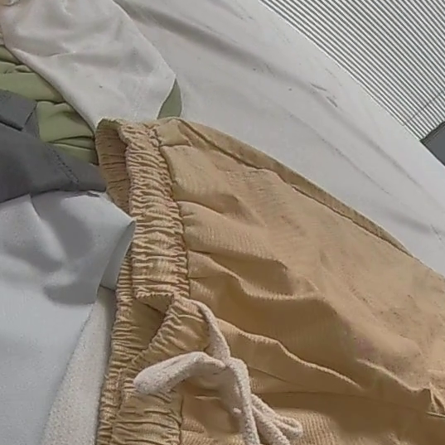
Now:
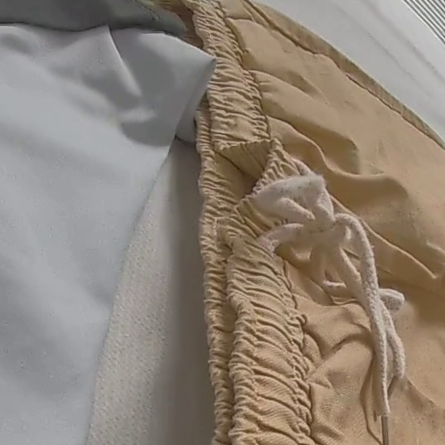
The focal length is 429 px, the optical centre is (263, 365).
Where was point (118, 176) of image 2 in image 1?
[34, 352]
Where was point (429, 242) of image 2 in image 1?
[358, 358]
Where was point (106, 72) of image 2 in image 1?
[28, 241]
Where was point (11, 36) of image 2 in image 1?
out of view
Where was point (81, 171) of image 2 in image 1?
out of view
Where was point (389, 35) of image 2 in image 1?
[346, 133]
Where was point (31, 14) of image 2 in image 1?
out of view
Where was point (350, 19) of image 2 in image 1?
[303, 124]
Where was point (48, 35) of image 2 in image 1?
out of view
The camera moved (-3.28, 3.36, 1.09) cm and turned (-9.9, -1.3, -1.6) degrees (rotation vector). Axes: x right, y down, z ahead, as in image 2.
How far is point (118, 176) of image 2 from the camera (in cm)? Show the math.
Match in image 1: (34, 352)
Lens distortion: too large to triangulate
Depth by eye ≈ 14.7 cm
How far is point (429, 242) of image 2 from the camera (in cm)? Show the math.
Match in image 1: (358, 358)
Lens distortion: too large to triangulate
Depth by eye ≈ 25.1 cm
